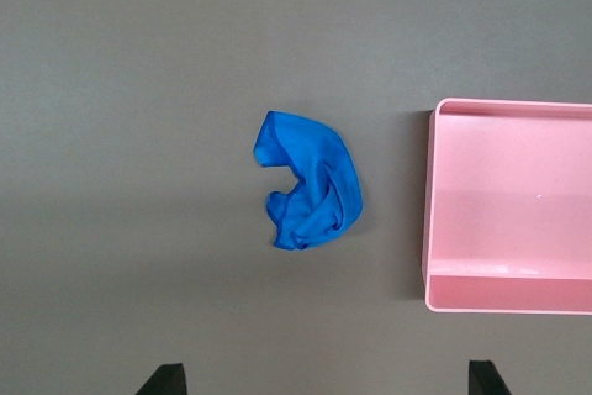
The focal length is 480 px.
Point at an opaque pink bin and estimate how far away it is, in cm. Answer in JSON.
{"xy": [566, 207], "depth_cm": 63.0}
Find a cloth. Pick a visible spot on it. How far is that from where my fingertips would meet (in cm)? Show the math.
Where the fingertips would meet: at (328, 370), depth ≈ 16.4 cm
Cloth: at (311, 214), depth ≈ 60.2 cm
Forward = object depth − fingertip depth = 60.2 − 16.4 = 43.8 cm
Right of the fingertips ≈ -5.0 cm
Down from the fingertips ≈ -3.8 cm
Distance = √(forward² + right² + down²) = √(43.8² + (-5.0)² + (-3.8)²) = 44.2 cm
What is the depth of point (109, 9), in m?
0.589
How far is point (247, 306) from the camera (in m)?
0.655
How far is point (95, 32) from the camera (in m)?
0.594
